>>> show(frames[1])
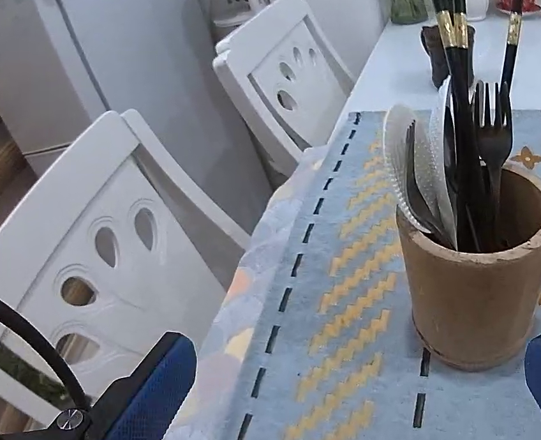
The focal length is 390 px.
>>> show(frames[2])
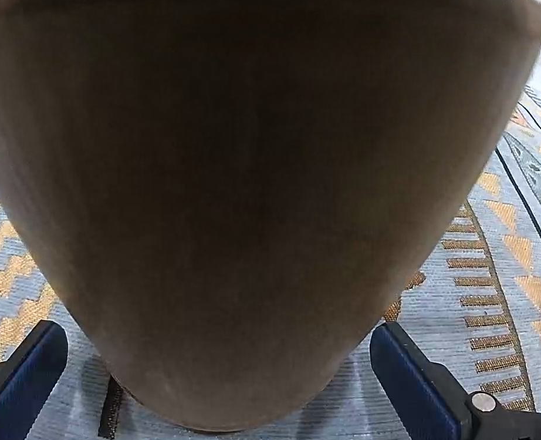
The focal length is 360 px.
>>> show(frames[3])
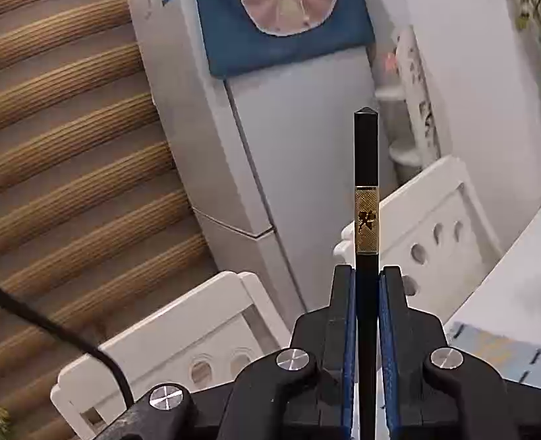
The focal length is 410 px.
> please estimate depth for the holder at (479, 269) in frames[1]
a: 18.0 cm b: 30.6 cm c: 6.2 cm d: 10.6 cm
a: 18.0 cm
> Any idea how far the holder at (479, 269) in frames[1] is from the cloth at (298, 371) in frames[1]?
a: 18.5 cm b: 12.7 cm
a: 18.5 cm
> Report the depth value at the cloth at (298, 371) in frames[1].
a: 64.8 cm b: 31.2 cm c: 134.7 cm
b: 31.2 cm
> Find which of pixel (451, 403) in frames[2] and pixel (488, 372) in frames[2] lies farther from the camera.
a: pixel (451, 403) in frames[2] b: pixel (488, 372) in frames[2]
b: pixel (488, 372) in frames[2]
